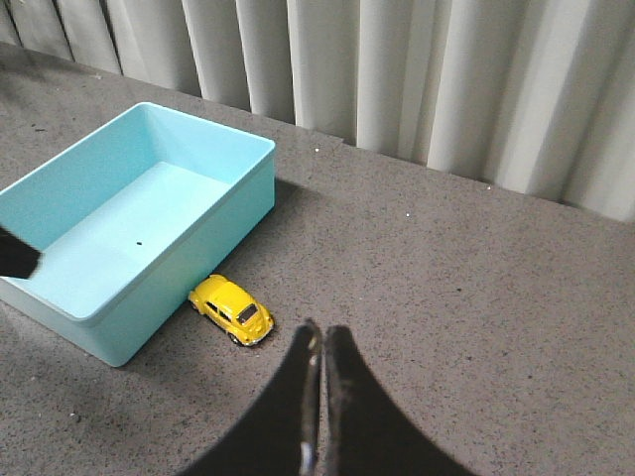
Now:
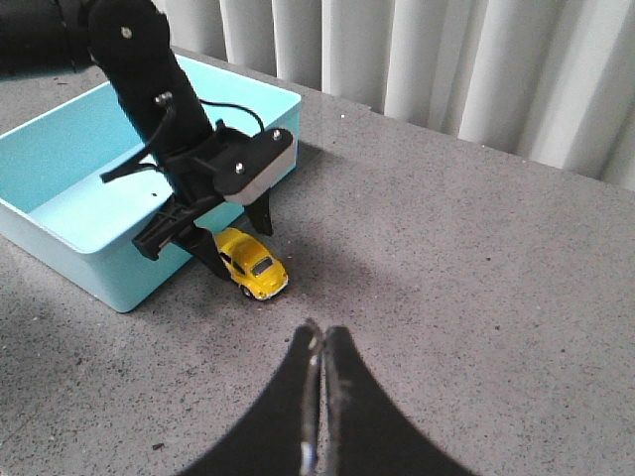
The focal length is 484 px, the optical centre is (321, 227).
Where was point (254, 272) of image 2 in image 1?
[240, 319]
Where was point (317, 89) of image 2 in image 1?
[291, 123]
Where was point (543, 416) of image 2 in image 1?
[513, 441]
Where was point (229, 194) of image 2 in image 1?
moved
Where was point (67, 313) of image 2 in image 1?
[64, 371]
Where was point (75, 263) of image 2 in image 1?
[69, 326]
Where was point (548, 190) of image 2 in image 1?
[512, 216]
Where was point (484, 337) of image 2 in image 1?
[458, 368]
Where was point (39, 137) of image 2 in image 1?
[24, 197]
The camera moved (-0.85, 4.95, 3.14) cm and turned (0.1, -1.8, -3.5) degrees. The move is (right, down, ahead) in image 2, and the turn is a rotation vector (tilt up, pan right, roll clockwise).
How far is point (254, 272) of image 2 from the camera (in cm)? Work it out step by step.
Match in image 1: (240, 319)
Lens distortion: small
Without the rotation = (240, 319) rotated by (-0.1, 1.8, 3.5) degrees = (250, 315)
Disparity in y = 315 - 272 = 43 px
Pixels from centre = 315 - 227 = 88 px
Depth = (focal length * move down - pixels from centre * move ahead) / disparity = (484 * 4.95 - 88 * 3.14) / 43 = (2395.8 - 276.32) / 43 = 2119.48 / 43 = 49.3 cm
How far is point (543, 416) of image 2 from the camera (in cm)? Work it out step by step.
Match in image 1: (513, 441)
Lens distortion: small
Without the rotation = (513, 441) rotated by (-0.1, 1.8, 3.5) degrees = (517, 457)
Disparity in y = 457 - 416 = 41 px
Pixels from centre = 457 - 227 = 230 px
Depth = (focal length * move down - pixels from centre * move ahead) / disparity = (484 * 4.95 - 230 * 3.14) / 41 = (2395.8 - 722.2) / 41 = 1673.6 / 41 = 40.8 cm
